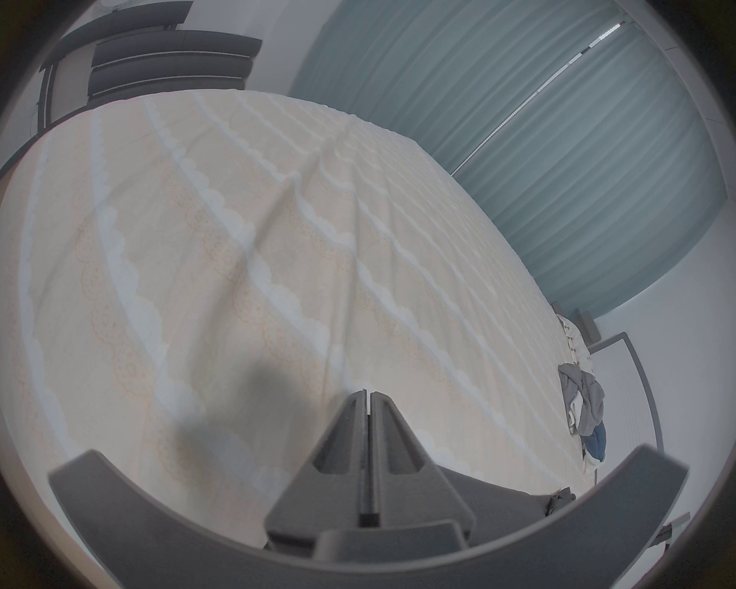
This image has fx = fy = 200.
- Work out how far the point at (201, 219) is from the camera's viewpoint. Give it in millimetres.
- Approx. 106 millimetres
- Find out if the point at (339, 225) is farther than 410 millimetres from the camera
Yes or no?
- No
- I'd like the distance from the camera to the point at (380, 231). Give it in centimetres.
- Approx. 21.4 centimetres
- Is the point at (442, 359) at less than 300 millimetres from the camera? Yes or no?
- Yes
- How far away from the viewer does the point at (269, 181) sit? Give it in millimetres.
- Approx. 159 millimetres
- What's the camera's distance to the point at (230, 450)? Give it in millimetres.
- Approx. 64 millimetres
